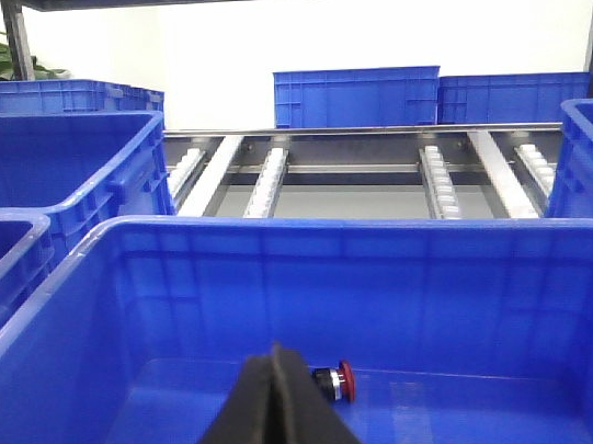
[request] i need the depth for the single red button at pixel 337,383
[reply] around 0.476 metres
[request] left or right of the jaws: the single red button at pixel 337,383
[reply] right
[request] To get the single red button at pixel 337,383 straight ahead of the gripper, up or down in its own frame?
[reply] down
